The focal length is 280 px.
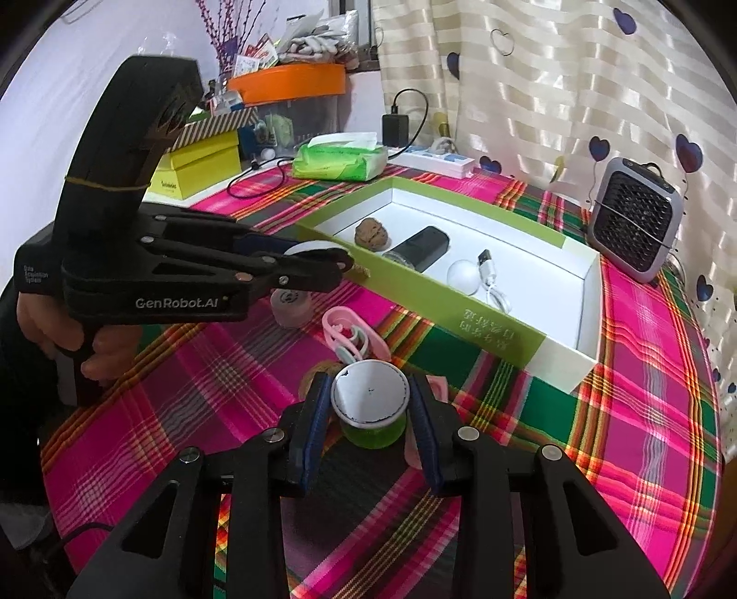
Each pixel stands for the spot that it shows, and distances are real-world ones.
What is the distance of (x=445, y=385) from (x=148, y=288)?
135mm

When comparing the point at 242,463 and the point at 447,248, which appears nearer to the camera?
the point at 242,463

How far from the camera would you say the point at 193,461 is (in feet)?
0.20

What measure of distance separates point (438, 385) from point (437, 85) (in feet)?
1.76

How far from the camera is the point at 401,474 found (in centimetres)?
11.9

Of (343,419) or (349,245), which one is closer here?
(343,419)

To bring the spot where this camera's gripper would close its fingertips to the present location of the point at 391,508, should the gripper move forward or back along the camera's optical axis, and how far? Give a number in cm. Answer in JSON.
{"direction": "back", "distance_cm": 2.2}

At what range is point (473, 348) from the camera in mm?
172

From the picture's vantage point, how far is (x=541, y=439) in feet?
0.41

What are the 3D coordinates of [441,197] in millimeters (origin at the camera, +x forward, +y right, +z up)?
(279, 80, 118)

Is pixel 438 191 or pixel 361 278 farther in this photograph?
pixel 438 191

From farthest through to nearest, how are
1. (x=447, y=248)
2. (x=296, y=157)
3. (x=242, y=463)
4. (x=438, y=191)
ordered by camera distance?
(x=296, y=157) > (x=438, y=191) > (x=447, y=248) > (x=242, y=463)

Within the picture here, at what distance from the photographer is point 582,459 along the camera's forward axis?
10.9cm

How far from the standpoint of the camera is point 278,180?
0.41m

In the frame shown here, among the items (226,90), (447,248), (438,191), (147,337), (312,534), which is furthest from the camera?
(226,90)

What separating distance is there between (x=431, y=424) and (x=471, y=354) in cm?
9.8

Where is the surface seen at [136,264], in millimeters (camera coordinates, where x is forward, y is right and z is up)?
(79, -86, 17)

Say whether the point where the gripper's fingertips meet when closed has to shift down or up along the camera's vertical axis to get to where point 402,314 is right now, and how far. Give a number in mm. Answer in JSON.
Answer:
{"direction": "up", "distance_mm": 32}

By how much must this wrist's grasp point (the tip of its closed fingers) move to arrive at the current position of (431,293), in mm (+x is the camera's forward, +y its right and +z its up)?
(43, 39, 46)

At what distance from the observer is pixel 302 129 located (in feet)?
1.73

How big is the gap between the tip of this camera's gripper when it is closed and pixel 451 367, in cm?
6.0

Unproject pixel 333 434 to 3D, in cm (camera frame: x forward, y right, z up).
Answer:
(13.5, -1.7, -6.4)

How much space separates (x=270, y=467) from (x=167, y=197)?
0.58 metres

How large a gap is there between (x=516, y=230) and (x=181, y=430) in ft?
1.04

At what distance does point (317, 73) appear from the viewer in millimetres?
422

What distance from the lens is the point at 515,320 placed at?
0.14 m

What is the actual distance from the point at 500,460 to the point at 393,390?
5.8cm
